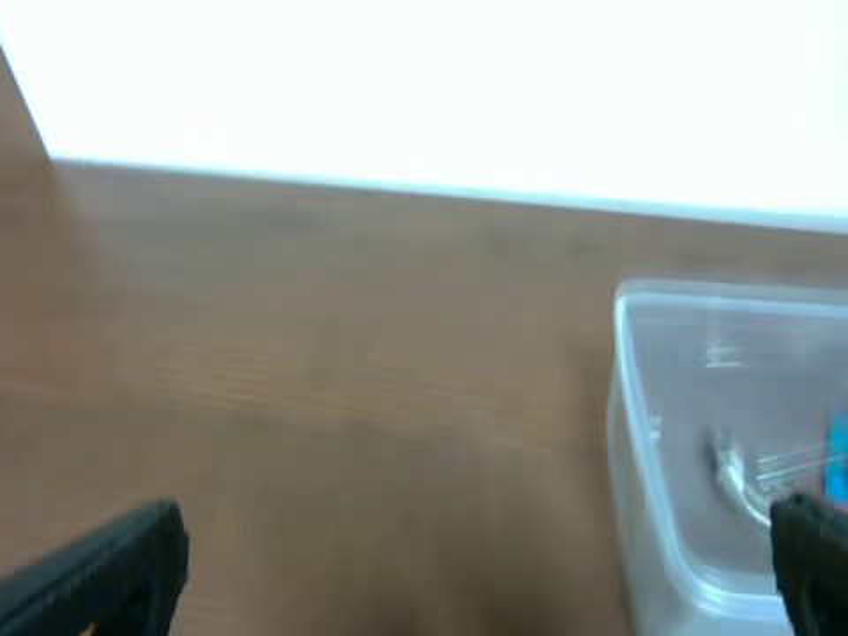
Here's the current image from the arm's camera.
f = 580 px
Input: Is the container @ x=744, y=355 leftward or rightward of the gripper?
Output: right
Input: How far ahead of the fingertips is the container, measured along the gripper's pointing direction (inches)? Just the number.
Output: 9.4
